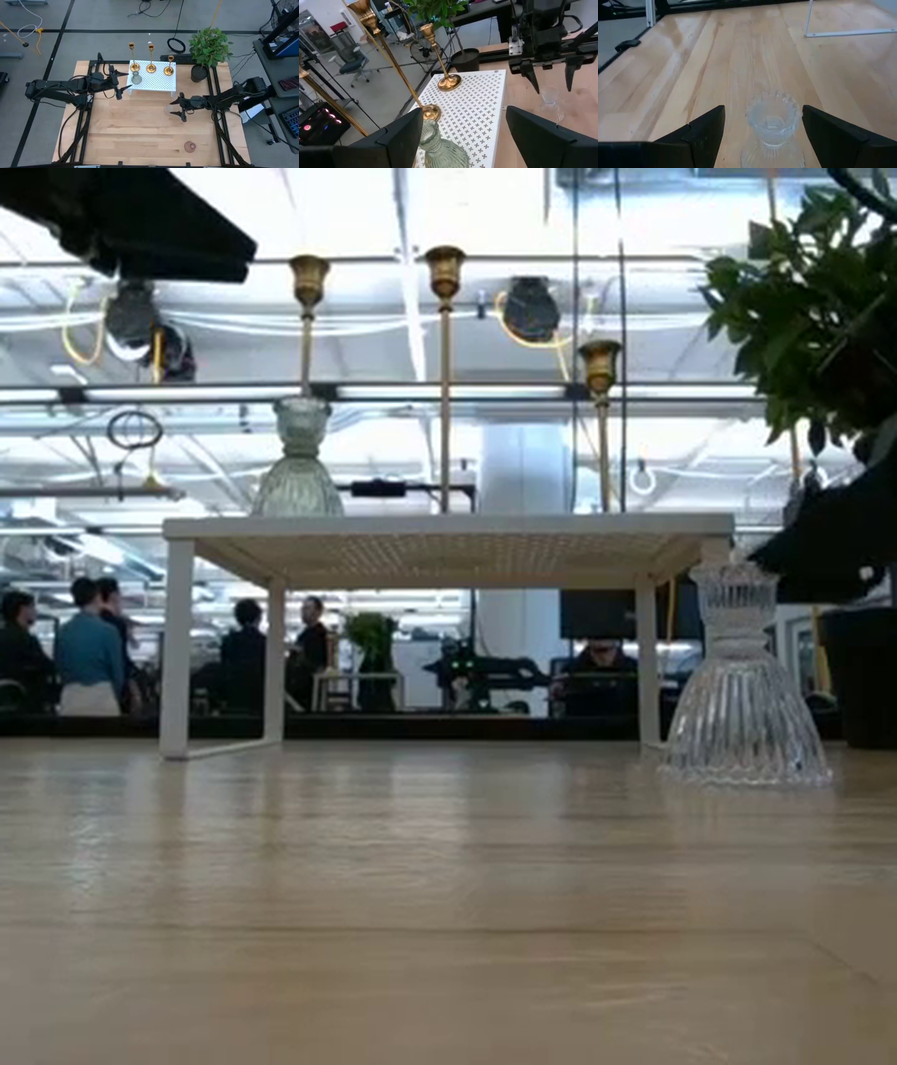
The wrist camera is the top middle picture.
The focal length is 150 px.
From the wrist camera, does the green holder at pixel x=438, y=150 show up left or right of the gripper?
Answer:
left
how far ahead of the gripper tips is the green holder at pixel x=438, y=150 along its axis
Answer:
roughly 6.3 centimetres
